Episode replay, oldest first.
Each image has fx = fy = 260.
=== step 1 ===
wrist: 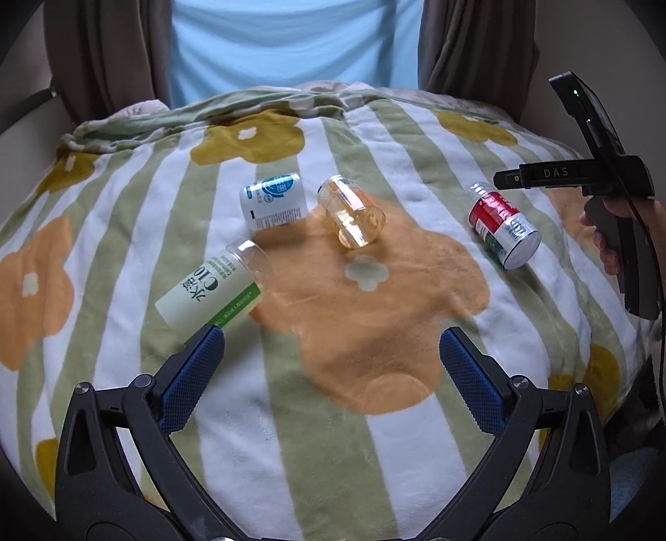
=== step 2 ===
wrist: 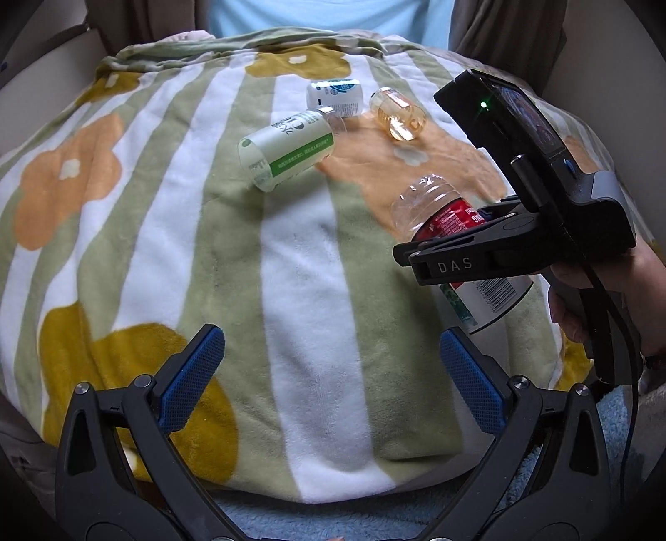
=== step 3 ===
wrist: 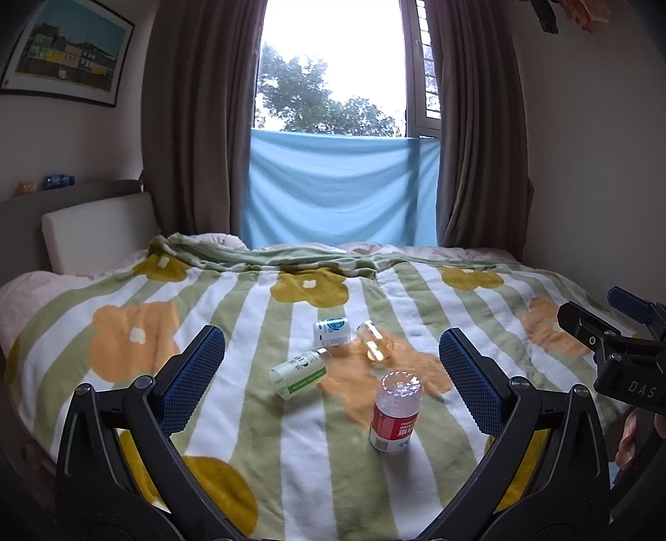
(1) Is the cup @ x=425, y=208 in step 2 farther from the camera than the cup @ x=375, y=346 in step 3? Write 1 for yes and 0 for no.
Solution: 0
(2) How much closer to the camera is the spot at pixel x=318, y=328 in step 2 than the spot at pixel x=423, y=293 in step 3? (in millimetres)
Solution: 557
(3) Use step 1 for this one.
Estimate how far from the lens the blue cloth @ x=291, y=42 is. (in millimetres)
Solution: 763
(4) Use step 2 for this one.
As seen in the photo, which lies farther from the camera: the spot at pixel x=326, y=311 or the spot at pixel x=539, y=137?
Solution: spot at pixel x=326, y=311
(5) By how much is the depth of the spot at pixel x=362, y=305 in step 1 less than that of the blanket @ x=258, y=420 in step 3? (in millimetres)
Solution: 84
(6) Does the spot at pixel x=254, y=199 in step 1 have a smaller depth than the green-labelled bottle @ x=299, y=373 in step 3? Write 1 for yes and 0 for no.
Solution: 1
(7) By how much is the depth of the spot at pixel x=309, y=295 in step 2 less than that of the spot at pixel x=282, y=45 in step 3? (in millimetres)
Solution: 880
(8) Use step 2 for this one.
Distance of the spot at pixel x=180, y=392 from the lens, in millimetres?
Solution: 69
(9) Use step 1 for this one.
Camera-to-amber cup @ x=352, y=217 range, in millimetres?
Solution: 299
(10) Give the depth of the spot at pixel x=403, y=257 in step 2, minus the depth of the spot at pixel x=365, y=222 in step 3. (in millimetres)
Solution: -1193
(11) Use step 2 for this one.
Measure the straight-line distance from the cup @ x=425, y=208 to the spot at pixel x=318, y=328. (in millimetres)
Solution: 123
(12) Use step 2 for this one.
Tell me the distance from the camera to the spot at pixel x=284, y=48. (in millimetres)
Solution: 511
